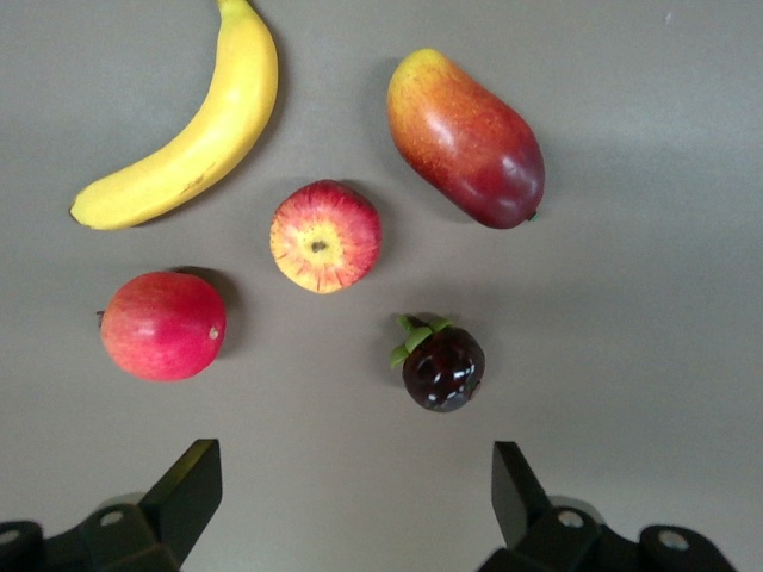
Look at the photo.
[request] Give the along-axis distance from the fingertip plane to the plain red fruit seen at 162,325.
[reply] 131 mm ahead.
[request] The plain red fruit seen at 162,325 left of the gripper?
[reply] Yes
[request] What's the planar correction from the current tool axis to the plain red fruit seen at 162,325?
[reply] Move 132 mm left and 29 mm up.
